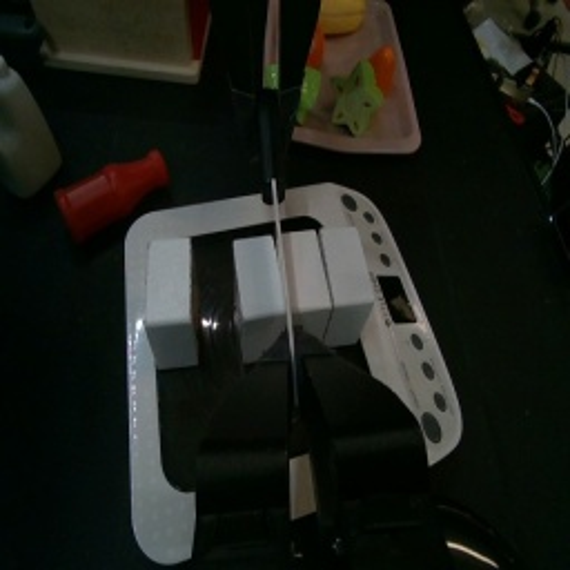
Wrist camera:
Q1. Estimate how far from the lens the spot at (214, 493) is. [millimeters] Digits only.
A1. 69

